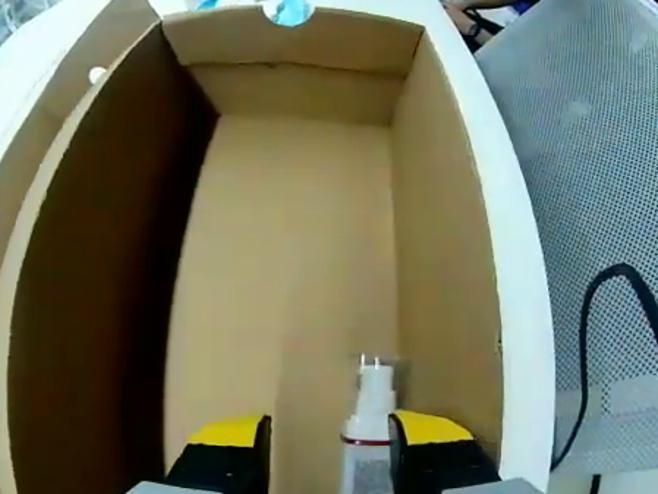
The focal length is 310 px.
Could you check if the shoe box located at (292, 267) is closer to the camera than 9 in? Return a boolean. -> True
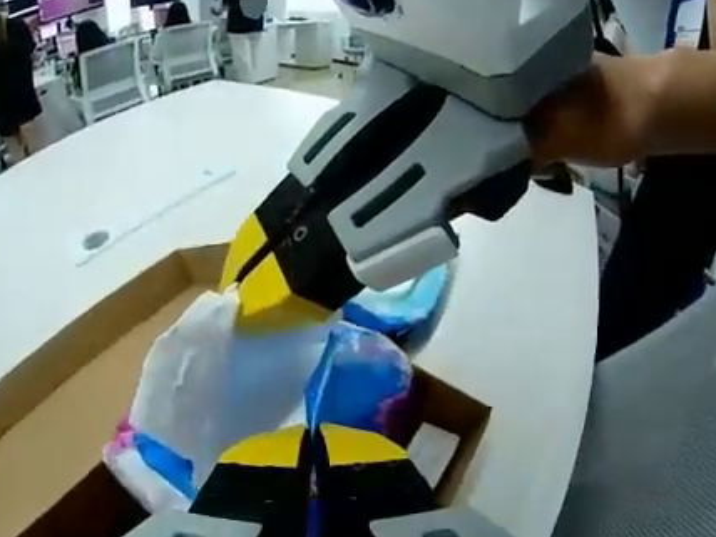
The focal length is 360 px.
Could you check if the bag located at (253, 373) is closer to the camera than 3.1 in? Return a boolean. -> False
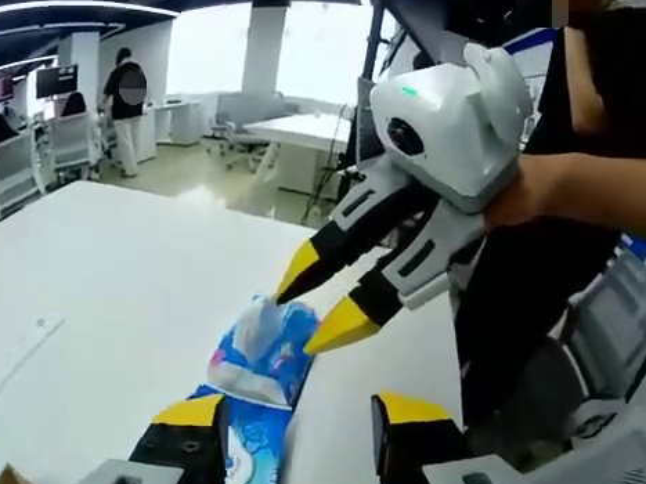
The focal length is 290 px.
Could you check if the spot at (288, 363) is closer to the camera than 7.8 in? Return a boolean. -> False
